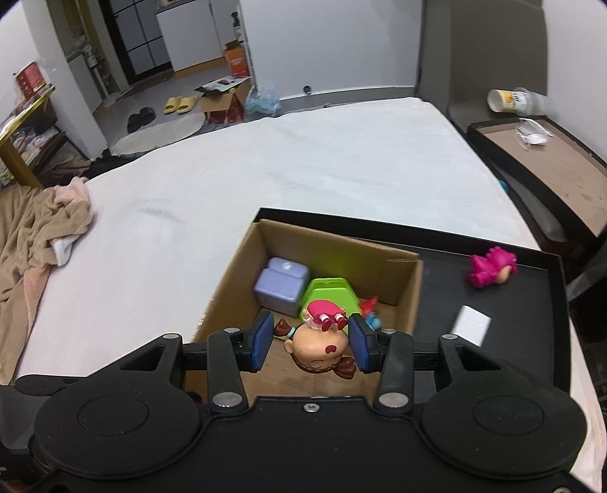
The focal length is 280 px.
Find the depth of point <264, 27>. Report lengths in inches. It's about 40.4 inches away.
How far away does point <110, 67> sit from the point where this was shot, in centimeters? I'd estimate 195.0 centimeters.
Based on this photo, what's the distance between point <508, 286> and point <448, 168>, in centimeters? It comes to 22.1 centimeters.
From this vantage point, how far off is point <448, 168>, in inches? It's 16.4 inches away.
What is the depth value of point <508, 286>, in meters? Roughly 0.290 meters from the viewpoint.
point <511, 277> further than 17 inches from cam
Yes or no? no
